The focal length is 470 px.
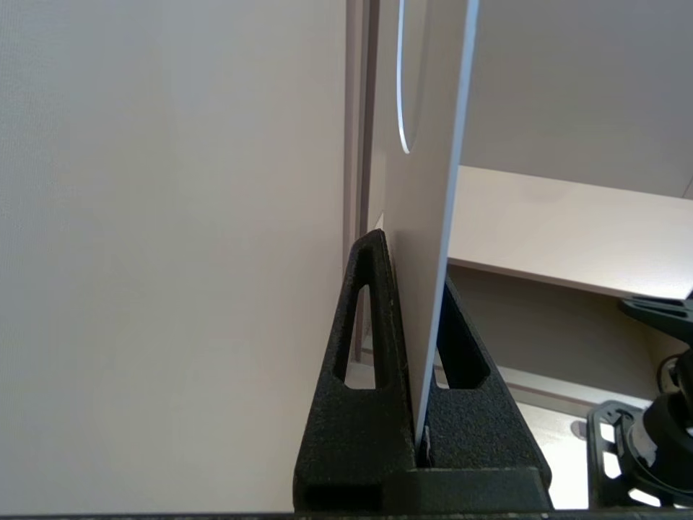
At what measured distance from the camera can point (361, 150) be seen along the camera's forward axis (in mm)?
910

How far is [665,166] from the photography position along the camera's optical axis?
4.204 ft

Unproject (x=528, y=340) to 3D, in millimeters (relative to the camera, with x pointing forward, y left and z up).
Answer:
(1181, -462, -204)

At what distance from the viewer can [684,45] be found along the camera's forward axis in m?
1.107

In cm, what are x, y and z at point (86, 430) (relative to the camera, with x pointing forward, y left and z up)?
(34.6, 19.4, -12.7)

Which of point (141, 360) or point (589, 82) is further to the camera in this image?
point (589, 82)

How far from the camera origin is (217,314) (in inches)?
20.13

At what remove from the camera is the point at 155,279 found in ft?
1.314

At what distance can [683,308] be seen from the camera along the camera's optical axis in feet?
1.448

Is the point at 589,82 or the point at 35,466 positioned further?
the point at 589,82

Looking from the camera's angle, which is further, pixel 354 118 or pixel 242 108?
pixel 354 118

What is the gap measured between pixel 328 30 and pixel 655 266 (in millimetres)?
921

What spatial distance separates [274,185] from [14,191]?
0.358 meters

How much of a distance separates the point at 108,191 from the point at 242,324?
0.907 feet

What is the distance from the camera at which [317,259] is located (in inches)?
32.61

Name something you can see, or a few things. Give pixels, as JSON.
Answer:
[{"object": "sign", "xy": [426, 144]}]

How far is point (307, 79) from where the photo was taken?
25.75 inches

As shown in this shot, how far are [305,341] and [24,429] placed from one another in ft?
1.835
